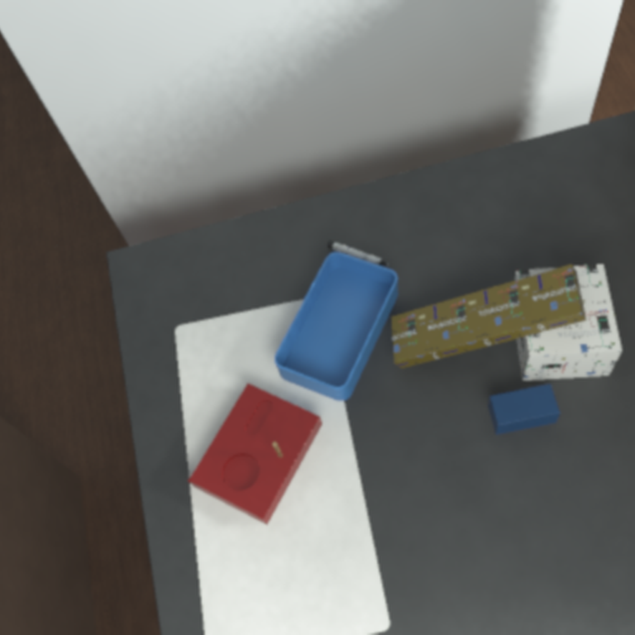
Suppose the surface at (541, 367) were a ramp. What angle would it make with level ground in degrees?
90
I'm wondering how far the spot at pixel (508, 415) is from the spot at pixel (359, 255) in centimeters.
30.9
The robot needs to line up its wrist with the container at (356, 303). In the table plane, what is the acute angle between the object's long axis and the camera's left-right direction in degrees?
65
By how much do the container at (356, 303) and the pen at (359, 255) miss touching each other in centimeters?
1.9
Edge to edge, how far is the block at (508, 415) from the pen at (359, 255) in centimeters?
23.9
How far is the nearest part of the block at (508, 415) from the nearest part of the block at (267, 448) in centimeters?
20.7
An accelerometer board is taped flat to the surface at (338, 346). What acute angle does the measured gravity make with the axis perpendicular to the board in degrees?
0
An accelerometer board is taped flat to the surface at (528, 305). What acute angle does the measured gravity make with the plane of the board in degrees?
65
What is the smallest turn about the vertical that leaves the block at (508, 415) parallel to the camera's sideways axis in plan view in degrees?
9
